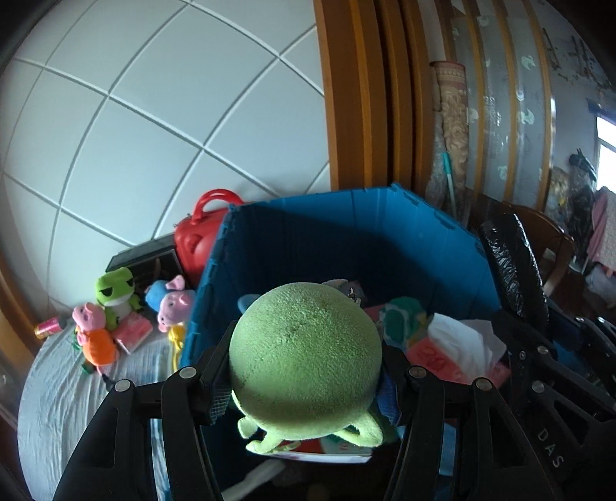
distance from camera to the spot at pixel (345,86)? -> 62.7 cm.
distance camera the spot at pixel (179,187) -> 68.5 cm.
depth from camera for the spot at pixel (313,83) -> 68.2 cm.
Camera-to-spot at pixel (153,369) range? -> 47.4 cm.
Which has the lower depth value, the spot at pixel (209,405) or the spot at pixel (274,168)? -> The spot at pixel (209,405).
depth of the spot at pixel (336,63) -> 56.9 cm.
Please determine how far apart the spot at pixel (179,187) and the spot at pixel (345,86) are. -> 64.9 cm.
